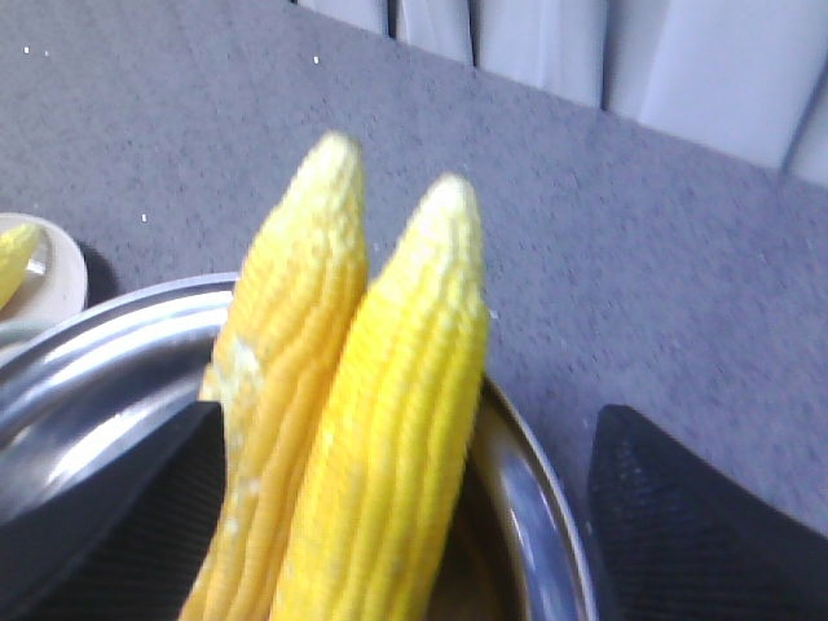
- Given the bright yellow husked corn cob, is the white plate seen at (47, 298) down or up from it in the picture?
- Up.
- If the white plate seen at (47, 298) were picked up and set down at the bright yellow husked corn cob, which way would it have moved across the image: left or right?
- Right.
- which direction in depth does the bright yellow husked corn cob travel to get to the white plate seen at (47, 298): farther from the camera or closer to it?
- Farther.
